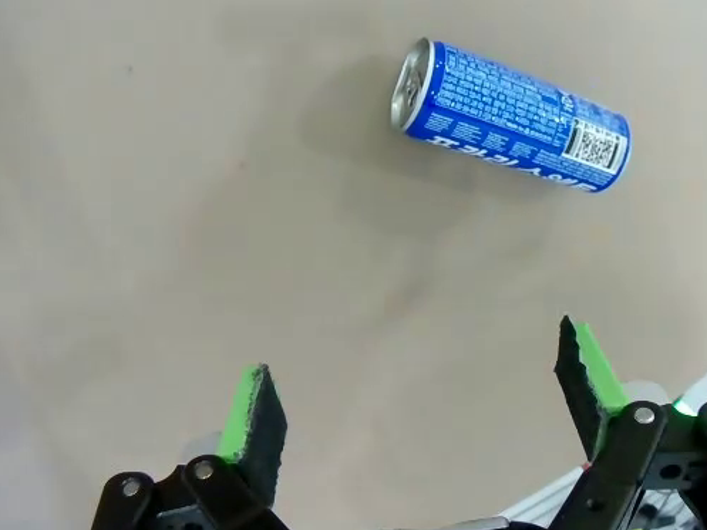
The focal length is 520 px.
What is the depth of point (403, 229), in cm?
30.6
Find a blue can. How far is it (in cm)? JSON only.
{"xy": [458, 101], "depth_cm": 24.5}
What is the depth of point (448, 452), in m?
0.350
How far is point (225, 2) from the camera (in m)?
0.254
